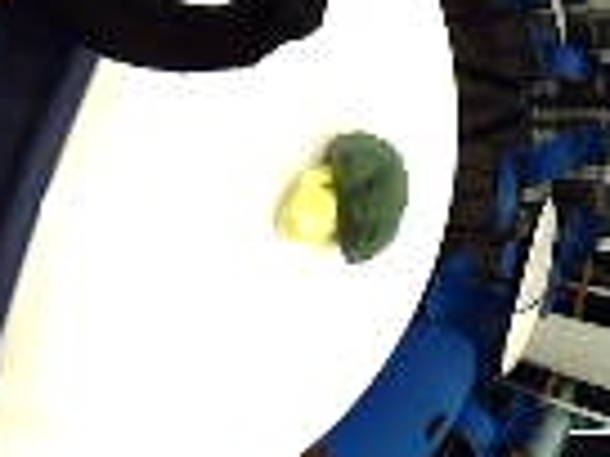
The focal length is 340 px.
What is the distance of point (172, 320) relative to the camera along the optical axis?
0.967 feet

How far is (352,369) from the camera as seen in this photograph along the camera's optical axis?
21.69 inches

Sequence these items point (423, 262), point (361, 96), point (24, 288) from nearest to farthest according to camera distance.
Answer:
point (24, 288) → point (361, 96) → point (423, 262)

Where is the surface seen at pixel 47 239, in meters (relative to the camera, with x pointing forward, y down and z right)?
(0.198, 0.009, -0.185)

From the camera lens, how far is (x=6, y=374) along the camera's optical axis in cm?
18.9

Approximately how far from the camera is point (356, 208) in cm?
35.1

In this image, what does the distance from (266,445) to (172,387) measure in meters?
0.217

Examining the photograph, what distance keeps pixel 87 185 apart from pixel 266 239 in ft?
0.621

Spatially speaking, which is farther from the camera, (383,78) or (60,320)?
(383,78)

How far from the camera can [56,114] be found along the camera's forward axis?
107 millimetres

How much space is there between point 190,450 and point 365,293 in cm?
32.5

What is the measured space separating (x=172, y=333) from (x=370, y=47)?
0.417 metres

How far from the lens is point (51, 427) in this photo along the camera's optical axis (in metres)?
0.222

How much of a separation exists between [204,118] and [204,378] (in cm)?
26.8

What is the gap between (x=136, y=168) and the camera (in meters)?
0.241

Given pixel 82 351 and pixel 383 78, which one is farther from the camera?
pixel 383 78

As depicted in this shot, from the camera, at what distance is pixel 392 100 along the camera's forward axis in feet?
1.555

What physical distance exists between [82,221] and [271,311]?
23.5cm

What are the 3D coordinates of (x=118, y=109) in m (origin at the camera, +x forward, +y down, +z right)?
(0.220, -0.093, -0.134)

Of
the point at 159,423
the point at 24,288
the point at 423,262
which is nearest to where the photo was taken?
the point at 24,288

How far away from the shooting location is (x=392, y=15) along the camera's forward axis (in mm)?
452

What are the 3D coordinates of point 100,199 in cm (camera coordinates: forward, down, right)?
(22.4, -2.3, -15.2)

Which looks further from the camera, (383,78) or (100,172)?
(383,78)
